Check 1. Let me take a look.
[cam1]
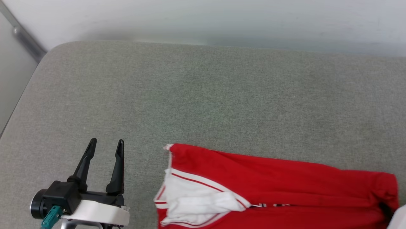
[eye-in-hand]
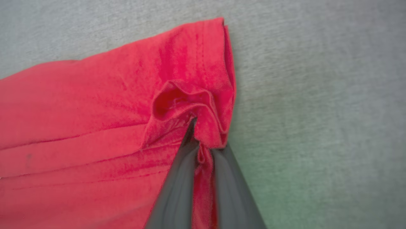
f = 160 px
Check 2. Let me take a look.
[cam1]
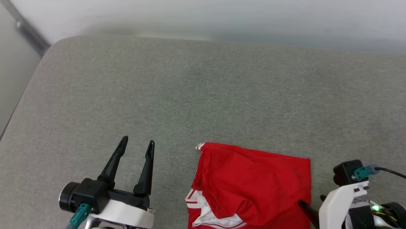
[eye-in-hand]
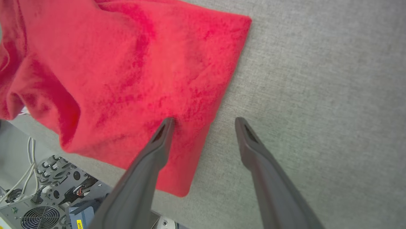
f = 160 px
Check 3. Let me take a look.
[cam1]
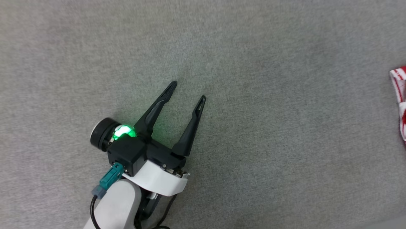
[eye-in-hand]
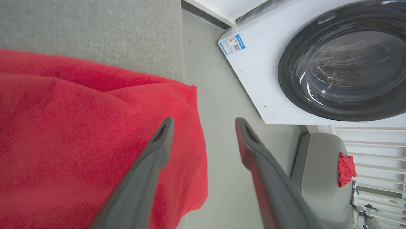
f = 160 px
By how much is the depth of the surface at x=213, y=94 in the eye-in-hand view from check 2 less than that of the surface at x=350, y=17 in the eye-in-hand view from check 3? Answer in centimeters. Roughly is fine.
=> 29 cm
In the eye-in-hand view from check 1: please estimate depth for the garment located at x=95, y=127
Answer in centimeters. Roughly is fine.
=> ~11 cm
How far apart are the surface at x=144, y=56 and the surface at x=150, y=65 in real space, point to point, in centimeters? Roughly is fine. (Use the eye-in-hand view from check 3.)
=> ~1 cm
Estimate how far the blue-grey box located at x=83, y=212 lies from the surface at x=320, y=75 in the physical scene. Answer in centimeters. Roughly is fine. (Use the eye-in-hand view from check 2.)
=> ~57 cm
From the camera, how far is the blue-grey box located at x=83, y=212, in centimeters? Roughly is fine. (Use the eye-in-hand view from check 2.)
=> ~39 cm
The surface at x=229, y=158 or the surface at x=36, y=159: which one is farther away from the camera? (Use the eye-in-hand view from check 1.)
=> The surface at x=36, y=159
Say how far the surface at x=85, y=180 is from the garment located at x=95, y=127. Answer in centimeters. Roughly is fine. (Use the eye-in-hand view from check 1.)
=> ~4 cm
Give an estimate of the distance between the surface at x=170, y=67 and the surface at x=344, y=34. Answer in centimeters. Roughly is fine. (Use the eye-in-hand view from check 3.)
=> ~57 cm
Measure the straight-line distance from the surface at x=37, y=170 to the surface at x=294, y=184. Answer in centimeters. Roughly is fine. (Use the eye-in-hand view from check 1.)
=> ~19 cm
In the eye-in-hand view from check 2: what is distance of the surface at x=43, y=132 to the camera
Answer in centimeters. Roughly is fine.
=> ~20 cm
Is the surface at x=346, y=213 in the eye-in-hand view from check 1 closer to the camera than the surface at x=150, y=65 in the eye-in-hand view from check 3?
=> Yep
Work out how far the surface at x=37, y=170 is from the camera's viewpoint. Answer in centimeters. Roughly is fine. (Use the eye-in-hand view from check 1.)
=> ~12 cm
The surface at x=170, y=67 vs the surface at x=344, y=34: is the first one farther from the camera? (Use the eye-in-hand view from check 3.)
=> Nope
